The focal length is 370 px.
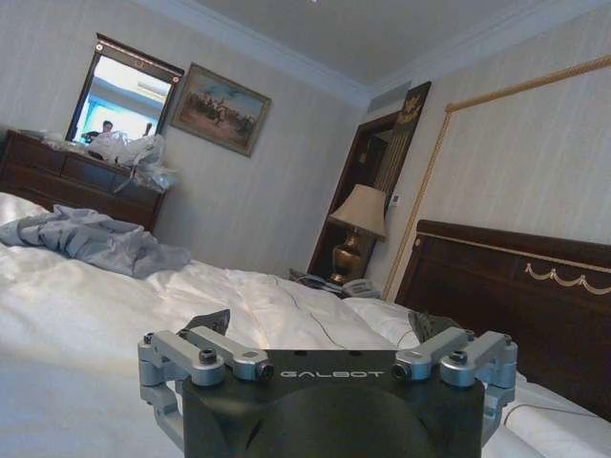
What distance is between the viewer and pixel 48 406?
45.5 centimetres

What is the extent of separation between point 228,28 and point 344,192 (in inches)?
76.06

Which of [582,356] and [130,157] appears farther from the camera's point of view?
[130,157]

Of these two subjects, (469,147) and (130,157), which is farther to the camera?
(130,157)

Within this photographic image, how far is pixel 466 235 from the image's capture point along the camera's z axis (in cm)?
186.7

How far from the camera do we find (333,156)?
3953 mm

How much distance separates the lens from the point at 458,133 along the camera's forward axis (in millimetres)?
2318

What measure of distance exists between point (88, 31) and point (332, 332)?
3534 millimetres

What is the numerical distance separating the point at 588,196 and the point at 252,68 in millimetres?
3070

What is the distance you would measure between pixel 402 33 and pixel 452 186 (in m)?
1.36

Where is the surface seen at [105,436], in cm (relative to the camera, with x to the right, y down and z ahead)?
(-23.0, 24.2, 43.6)

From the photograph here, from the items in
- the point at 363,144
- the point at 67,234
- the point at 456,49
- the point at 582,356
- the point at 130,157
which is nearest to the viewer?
the point at 67,234

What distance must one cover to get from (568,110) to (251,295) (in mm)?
1587

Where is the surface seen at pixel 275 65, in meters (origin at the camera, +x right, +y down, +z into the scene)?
(-0.252, -1.646, 3.681)

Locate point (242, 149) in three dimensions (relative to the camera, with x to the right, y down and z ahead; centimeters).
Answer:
(-57.0, -81.2, 367.8)

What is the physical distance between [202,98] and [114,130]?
2.767 feet

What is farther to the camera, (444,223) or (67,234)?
(444,223)

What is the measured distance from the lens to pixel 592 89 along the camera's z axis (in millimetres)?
1563

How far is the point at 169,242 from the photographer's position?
11.765 feet

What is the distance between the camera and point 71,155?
111.69 inches

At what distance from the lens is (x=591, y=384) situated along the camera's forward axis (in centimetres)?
117.6

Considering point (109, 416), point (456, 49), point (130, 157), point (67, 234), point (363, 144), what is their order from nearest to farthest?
point (109, 416) → point (67, 234) → point (456, 49) → point (130, 157) → point (363, 144)

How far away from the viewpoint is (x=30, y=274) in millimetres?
826
